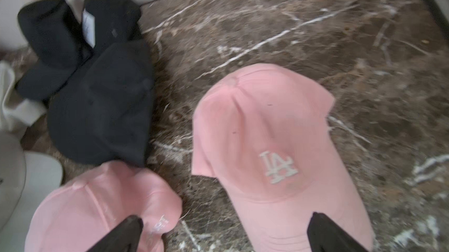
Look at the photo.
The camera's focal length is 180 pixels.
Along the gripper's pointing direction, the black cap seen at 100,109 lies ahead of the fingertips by 152 millimeters.
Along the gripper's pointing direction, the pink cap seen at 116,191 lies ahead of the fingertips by 94 millimeters.
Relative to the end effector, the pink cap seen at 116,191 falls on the left.
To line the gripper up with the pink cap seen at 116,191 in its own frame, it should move 136 millimeters to the left and 78 millimeters down.
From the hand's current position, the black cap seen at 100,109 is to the left.
